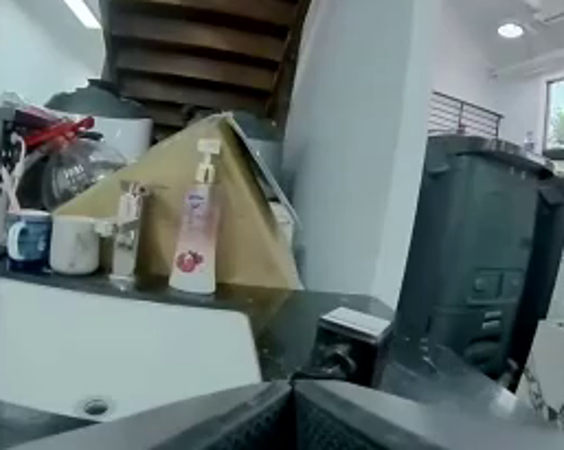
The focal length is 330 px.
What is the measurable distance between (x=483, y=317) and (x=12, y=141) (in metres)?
1.511

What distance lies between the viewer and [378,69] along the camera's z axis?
3.463 ft

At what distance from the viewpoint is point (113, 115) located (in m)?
1.347

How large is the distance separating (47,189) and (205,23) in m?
1.720

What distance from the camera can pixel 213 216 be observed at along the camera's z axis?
551 millimetres

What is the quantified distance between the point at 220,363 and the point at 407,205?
0.734m

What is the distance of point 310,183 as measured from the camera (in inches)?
69.36

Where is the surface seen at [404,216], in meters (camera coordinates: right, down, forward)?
(0.351, -0.025, 0.912)

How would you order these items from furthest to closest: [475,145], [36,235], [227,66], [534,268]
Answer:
[227,66], [534,268], [475,145], [36,235]

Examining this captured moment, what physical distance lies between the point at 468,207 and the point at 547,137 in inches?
203.04

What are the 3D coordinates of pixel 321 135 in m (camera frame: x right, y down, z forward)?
(0.204, -0.467, 1.672)

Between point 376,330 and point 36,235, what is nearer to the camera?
point 376,330

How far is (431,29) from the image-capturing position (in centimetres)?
85.1

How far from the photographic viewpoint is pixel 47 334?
32.4cm

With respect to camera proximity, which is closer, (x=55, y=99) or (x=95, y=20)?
(x=55, y=99)

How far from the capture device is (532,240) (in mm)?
1111

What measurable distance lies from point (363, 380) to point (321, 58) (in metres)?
1.931

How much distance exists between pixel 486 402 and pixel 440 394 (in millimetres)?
56

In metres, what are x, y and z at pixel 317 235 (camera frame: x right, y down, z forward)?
(0.162, 0.051, 1.517)

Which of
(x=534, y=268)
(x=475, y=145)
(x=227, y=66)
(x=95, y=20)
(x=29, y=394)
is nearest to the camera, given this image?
(x=29, y=394)

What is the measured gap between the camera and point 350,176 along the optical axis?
121.0 cm

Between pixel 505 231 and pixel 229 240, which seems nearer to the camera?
pixel 229 240

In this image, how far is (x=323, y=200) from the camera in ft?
4.867
